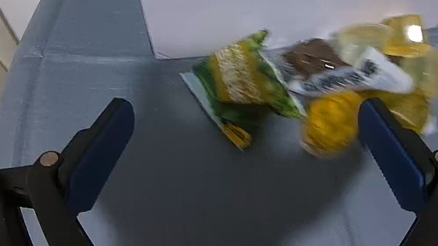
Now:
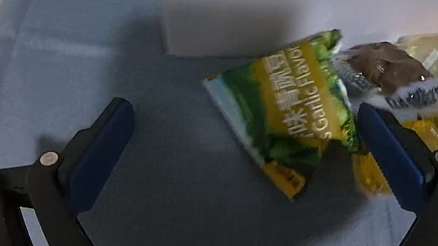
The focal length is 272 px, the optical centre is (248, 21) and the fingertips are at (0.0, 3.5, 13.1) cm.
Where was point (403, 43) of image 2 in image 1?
[332, 39]
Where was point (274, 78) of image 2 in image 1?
[222, 65]
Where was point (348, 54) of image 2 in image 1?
[285, 49]
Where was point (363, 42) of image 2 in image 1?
[298, 41]
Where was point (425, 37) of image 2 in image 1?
[355, 28]
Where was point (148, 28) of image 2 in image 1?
[141, 41]
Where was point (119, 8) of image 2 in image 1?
[119, 28]
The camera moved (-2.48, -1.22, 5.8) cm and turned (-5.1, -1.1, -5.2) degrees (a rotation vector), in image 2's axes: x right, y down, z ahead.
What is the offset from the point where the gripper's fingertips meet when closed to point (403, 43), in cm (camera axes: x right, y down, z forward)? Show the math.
Match in image 1: (332, 39)
Lens distortion: too large to triangulate
Depth: about 14.3 cm
Right of the camera: about 9.2 cm
Down from the camera: about 1.3 cm
Offset = (right, down, depth) - fingertips = (9.2, 1.3, 14.3) - (0.0, 3.5, 13.1) = (9.2, -2.2, 1.2) cm
Is that point where the fingertips would close? no
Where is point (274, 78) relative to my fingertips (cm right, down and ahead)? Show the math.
Match in image 1: (222, 65)
Lens distortion: small
Corrected for the turn = (222, 65) rotated by (5.1, 1.1, 5.2) degrees = (225, 38)
Disparity in x = 225 - 274 = -49 px
Pixels from centre = 225 - 248 = -23 px
Depth = (focal length * move right - pixels from centre * move ahead) / disparity = (272 * (-2.48) - (-23) * 5.8) / (-49) = (-674.56 - (-133.4)) / (-49) = -541.16 / (-49) = 11.0 cm
Right of the camera = (x - centre x) * depth / focal length = (274 - 248) * 11.0 / 272 = 1.1 cm
Down from the camera = (y - centre y) * depth / focal length = (78 - 21) * 11.0 / 272 = 2.3 cm
Offset = (right, down, depth) - fingertips = (1.1, 2.3, 11.0) - (0.0, 3.5, 13.1) = (1.1, -1.2, -2.1) cm
Is that point where the fingertips would close? maybe
